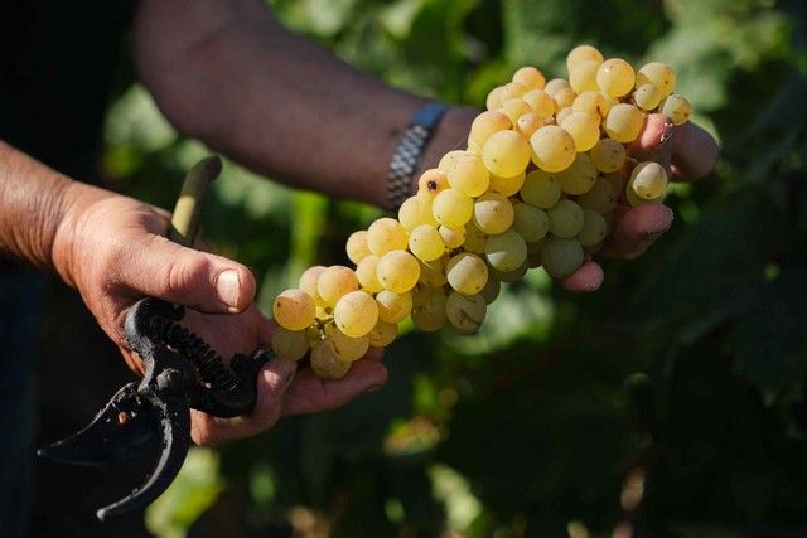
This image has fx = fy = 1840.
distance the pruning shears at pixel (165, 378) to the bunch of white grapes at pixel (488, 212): 16.0 cm
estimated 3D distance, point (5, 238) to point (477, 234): 24.8 cm
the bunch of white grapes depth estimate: 81.4 cm
